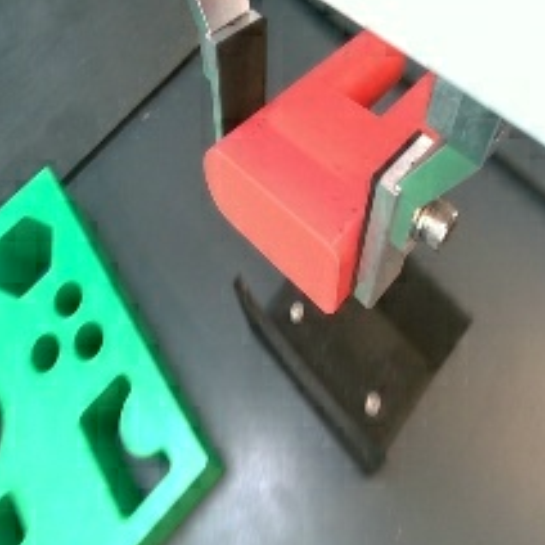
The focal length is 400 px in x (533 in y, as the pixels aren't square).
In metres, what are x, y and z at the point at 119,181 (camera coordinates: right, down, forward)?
(-0.144, -0.064, 0.380)

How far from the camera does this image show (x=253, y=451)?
29.3 centimetres

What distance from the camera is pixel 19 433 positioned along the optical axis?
0.866 ft

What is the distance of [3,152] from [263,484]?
308mm

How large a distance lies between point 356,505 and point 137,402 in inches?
6.19

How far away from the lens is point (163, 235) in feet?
1.172

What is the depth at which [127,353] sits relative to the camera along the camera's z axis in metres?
0.273

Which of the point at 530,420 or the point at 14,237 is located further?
the point at 14,237

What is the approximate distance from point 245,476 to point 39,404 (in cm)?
14.5

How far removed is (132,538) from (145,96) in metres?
0.300

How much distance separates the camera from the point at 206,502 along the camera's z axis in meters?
0.285

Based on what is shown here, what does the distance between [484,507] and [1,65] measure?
17.96 inches

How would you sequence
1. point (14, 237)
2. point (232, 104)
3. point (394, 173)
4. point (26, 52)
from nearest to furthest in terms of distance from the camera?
point (394, 173) → point (232, 104) → point (14, 237) → point (26, 52)

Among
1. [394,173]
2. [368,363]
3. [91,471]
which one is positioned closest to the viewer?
[394,173]

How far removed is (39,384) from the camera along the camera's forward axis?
10.75 inches

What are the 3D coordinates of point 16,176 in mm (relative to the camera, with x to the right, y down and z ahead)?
(-229, -65, 361)

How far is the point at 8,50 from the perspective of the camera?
344 millimetres

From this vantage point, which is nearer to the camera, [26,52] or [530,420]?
[530,420]

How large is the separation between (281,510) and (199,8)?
0.786ft

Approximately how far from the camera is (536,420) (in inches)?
10.93

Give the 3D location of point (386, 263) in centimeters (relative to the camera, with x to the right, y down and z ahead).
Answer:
(3.6, -0.2, 12.7)

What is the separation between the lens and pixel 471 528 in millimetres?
262

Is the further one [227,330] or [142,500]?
[227,330]
